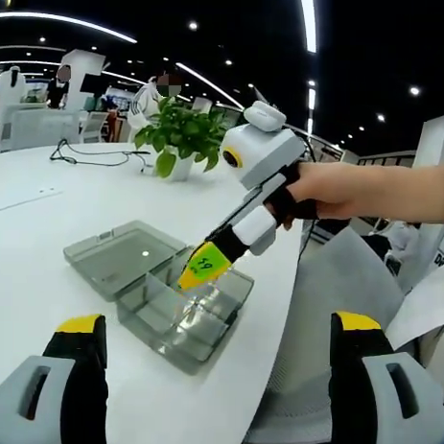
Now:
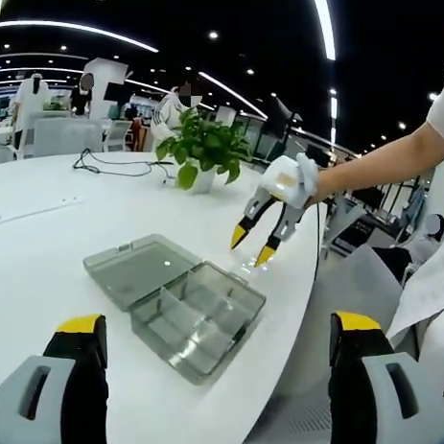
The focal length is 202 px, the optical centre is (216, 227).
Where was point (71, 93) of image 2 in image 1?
[47, 86]
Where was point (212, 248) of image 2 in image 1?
[195, 233]
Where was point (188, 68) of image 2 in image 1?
[166, 59]
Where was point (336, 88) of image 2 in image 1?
[314, 80]
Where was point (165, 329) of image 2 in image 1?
[153, 317]
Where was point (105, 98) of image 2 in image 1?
[82, 90]
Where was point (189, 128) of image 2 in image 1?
[167, 116]
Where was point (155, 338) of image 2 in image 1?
[144, 327]
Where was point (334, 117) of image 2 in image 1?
[311, 108]
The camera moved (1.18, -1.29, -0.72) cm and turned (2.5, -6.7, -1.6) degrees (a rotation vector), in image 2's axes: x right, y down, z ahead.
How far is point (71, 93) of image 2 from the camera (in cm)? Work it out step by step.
Same point in image 1: (47, 86)
Lens distortion: too large to triangulate
Estimated depth ≈ 243.1 cm
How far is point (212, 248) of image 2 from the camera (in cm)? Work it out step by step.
Same point in image 1: (195, 233)
Lens distortion: small
With the camera's turn undone = (195, 233) rotated by (-2.5, 6.7, 1.6) degrees = (218, 242)
Parallax in x = 218 - 212 = 6 px, too small to triangulate
Estimated depth ≈ 44.9 cm
